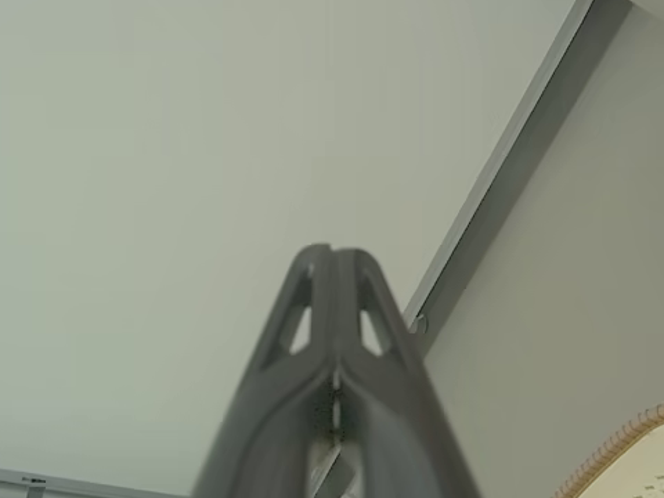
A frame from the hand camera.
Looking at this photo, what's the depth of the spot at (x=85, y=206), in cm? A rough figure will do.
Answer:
78 centimetres.
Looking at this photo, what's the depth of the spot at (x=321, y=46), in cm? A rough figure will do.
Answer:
72 centimetres.
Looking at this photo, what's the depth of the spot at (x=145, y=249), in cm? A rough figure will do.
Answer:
83 centimetres.
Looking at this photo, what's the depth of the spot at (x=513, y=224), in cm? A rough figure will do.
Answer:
89 centimetres.
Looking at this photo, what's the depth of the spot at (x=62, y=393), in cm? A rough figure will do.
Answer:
93 centimetres.
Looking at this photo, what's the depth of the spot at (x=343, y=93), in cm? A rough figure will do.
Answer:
75 centimetres.
